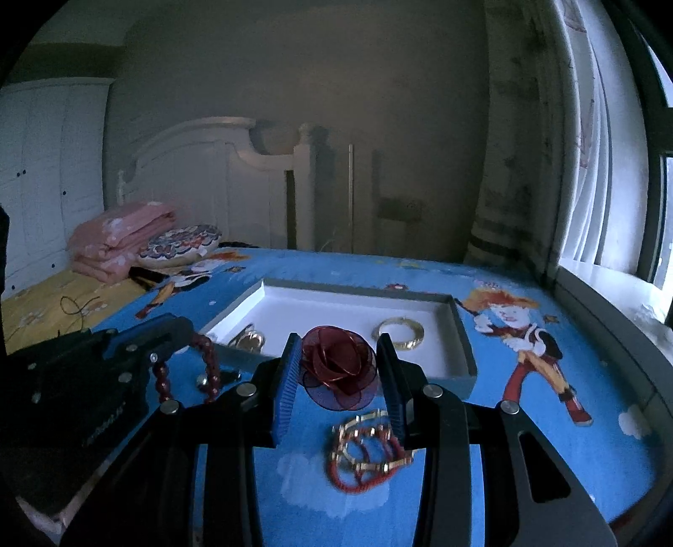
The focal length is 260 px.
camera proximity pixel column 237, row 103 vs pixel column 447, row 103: pixel column 447, row 103
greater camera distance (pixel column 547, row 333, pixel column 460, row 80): pixel column 460, row 80
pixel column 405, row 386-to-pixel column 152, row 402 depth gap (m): 0.118
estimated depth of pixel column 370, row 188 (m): 1.010
